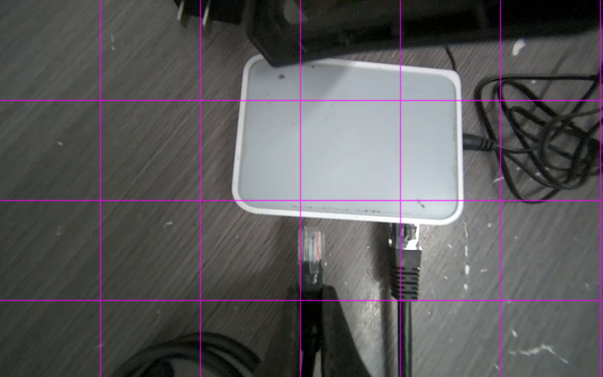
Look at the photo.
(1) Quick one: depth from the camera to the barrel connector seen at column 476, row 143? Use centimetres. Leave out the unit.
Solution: 11.9
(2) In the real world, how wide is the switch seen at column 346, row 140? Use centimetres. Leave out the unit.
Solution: 7.0
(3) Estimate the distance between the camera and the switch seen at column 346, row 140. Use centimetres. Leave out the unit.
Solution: 9.7
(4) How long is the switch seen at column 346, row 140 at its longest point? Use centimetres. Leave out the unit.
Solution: 10.4
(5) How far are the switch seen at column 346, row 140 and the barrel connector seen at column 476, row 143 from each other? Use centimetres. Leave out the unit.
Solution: 8.0
